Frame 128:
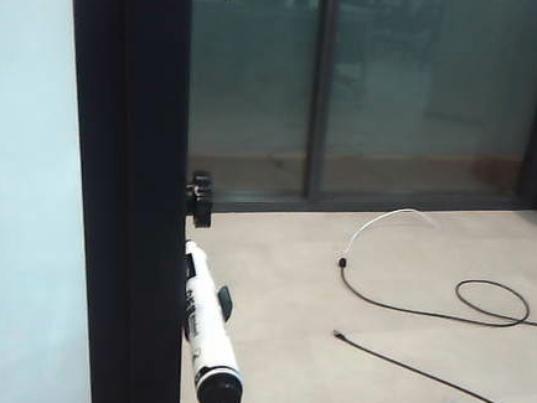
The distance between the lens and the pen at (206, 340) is 0.20 m.
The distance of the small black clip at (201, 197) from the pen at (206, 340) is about 0.05 m.
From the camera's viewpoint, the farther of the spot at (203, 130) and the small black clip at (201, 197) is the spot at (203, 130).
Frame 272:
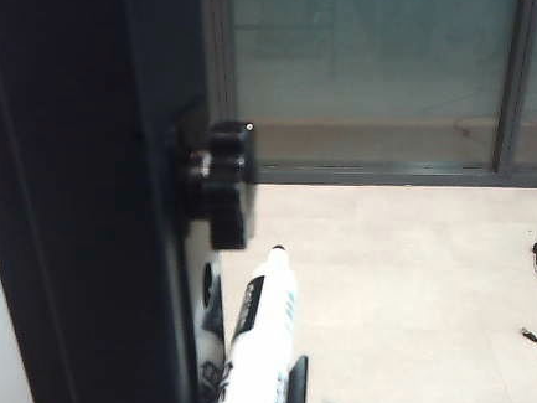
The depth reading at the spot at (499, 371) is 1.28 m.
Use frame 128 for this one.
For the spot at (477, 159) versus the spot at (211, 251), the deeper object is the spot at (477, 159).
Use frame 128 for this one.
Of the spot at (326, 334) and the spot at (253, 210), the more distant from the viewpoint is the spot at (253, 210).
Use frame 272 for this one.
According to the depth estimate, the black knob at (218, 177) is 0.10 m from the camera.
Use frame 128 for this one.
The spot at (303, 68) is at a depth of 2.25 m.
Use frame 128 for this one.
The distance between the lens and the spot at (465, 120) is 2.49 m.
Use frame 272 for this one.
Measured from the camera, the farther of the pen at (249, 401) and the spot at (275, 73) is the spot at (275, 73).
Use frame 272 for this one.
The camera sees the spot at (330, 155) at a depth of 2.21 m.
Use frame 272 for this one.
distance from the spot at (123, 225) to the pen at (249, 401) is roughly 0.05 m
